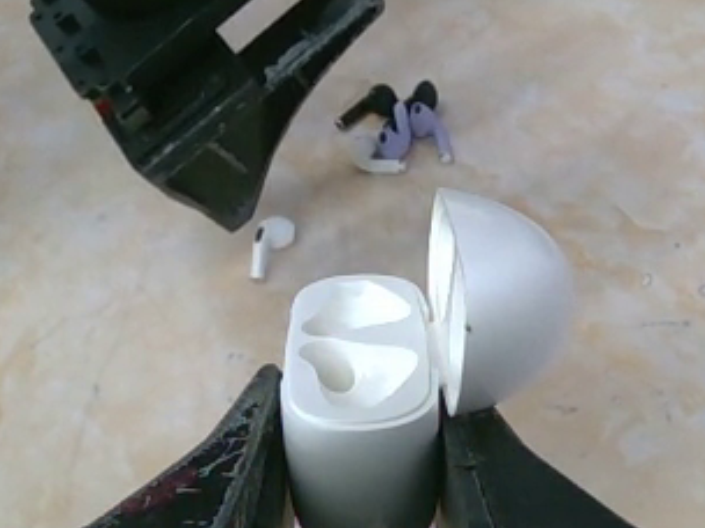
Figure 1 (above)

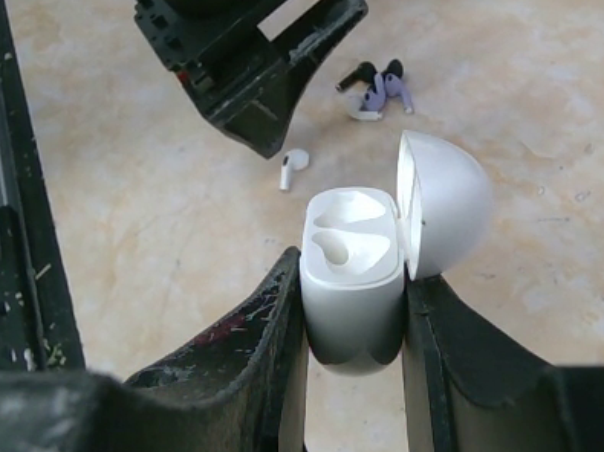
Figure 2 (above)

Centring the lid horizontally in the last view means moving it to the left.
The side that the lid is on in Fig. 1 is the right.
